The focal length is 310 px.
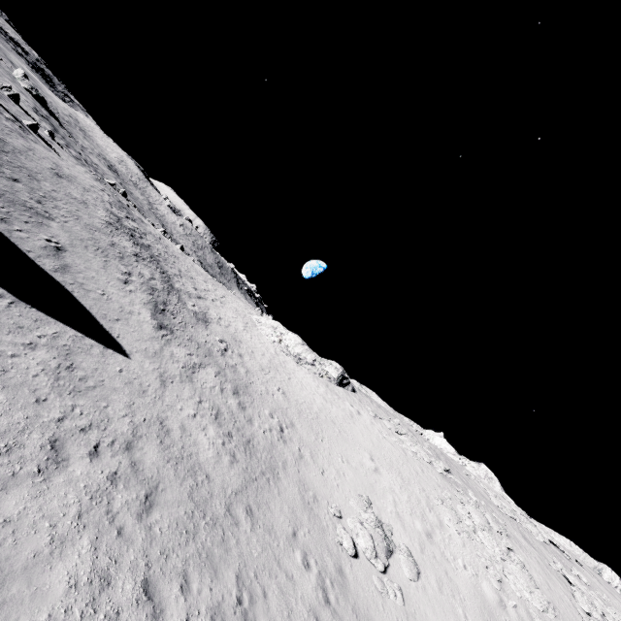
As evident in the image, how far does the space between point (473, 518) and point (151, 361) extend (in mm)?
25583

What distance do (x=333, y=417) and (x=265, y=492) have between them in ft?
45.3

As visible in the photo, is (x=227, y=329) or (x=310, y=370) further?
(x=310, y=370)

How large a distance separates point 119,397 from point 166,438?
221 cm

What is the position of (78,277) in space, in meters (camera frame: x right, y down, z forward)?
(-11.11, -1.55, 14.84)

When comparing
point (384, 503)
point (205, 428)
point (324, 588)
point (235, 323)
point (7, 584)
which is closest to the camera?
point (7, 584)

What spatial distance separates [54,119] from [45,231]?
83.9 m

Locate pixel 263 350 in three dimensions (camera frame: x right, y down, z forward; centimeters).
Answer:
(-471, 403, 3106)

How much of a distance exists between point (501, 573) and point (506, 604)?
7.95 feet

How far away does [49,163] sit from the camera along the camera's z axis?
23.7m

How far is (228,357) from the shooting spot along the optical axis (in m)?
22.4

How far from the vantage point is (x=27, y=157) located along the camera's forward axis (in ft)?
66.5

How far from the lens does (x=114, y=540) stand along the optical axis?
706 centimetres

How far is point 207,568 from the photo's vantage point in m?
8.30

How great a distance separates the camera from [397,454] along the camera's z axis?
27.0m

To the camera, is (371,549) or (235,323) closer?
(371,549)

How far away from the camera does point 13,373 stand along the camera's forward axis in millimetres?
8422

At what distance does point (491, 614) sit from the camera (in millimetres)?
16094

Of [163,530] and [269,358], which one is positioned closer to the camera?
[163,530]

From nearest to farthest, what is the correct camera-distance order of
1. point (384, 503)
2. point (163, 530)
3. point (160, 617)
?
point (160, 617) < point (163, 530) < point (384, 503)

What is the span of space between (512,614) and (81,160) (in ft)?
226

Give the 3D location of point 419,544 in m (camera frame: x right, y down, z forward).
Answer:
(6.21, 13.32, 17.66)

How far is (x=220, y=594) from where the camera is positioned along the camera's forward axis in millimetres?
7969
